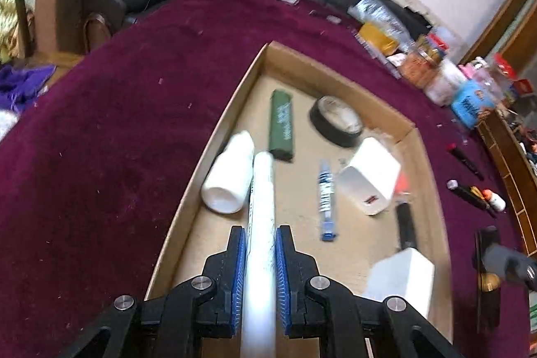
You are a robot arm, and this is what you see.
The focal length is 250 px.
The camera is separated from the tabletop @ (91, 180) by 12.7 cm.
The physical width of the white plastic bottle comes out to 2.4 cm.
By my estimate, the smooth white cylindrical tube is 13.3 cm from the camera.
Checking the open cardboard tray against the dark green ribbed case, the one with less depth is the open cardboard tray.
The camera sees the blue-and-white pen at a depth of 17.8 cm.
